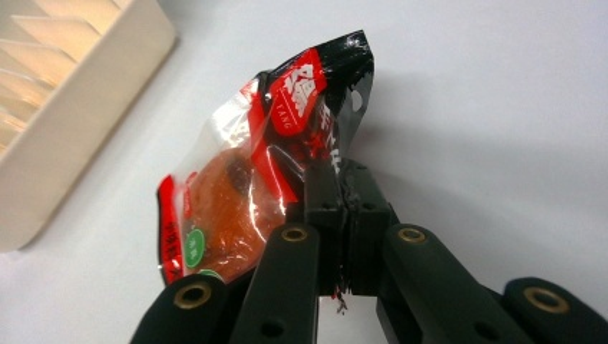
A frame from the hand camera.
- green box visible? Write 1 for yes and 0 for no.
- 0
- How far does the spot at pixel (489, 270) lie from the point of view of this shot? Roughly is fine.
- 119 mm
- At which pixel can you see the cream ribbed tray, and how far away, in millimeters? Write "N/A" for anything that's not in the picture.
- (50, 108), 198 mm
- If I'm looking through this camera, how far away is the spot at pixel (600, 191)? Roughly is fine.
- 118 mm
